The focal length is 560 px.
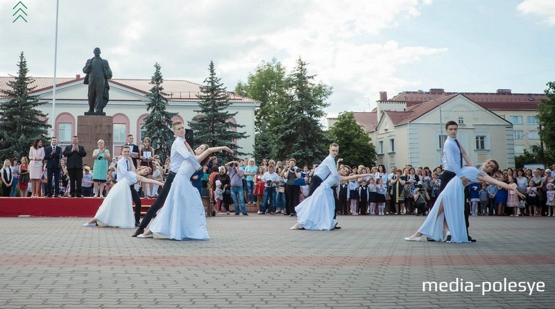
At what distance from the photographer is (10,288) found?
5.83 meters

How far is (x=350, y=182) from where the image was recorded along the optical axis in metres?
26.0

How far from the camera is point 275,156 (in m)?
56.3

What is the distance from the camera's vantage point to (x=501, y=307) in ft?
16.7

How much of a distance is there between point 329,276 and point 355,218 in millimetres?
15210

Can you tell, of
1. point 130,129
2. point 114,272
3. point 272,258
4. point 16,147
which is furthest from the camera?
point 130,129

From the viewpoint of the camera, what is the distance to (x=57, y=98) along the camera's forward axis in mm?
65250

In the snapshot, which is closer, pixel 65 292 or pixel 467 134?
pixel 65 292

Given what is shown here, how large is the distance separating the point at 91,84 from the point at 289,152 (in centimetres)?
3449

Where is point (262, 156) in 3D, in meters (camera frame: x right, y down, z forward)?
(-1.64, 0.19, 61.62)

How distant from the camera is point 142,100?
67.2 metres

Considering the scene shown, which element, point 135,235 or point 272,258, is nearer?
point 272,258

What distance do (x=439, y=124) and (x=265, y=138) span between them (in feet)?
73.4

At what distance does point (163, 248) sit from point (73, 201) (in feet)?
35.6

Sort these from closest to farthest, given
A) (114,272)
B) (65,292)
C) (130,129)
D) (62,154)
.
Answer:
(65,292) → (114,272) → (62,154) → (130,129)

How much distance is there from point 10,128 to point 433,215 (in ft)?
155

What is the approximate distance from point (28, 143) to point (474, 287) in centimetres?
4887

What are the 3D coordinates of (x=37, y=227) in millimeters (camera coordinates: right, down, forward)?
(-6211, 1891, 14500)

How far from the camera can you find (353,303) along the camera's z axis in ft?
17.2

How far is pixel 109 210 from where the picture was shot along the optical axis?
14852 mm

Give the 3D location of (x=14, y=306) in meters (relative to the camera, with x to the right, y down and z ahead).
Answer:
(-2.34, 1.36, 5.00)

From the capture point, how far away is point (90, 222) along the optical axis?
15.1m

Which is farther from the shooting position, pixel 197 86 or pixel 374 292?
pixel 197 86
